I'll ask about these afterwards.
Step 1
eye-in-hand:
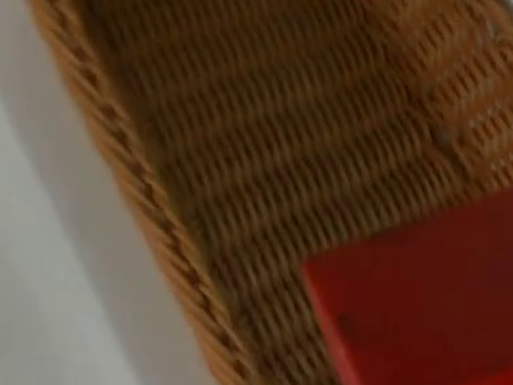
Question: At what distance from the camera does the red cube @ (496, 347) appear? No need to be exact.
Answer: 8cm

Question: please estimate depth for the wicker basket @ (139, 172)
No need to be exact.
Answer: 30cm

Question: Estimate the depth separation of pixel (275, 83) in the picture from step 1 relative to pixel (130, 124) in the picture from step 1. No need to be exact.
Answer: 8cm

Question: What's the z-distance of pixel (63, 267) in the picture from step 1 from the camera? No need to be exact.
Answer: 34cm

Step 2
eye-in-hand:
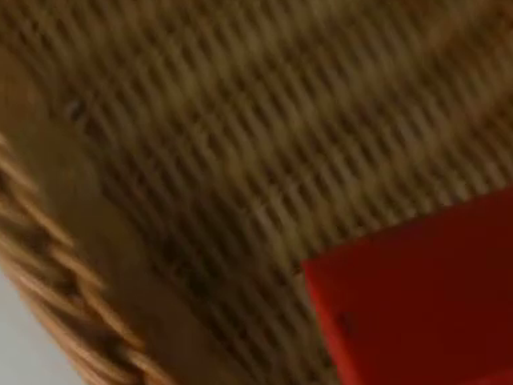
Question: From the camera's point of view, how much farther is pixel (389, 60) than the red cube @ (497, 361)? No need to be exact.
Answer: 14cm

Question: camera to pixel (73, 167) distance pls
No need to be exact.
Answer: 20cm

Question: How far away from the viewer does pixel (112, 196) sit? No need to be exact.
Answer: 20cm

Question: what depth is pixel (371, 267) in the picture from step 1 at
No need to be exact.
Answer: 10cm

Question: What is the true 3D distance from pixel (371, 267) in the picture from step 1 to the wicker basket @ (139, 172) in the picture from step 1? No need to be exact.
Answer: 21cm

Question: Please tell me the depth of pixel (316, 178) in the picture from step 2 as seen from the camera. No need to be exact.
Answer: 22cm

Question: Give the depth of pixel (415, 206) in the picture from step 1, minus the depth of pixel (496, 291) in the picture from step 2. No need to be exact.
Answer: 28cm

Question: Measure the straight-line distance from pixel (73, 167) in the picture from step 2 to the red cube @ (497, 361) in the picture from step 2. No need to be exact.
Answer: 13cm

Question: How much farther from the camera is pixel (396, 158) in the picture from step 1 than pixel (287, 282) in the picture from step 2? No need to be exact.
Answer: 18cm

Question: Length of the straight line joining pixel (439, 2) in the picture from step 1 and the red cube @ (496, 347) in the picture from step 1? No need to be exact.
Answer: 32cm

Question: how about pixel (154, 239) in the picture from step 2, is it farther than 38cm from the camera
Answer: no

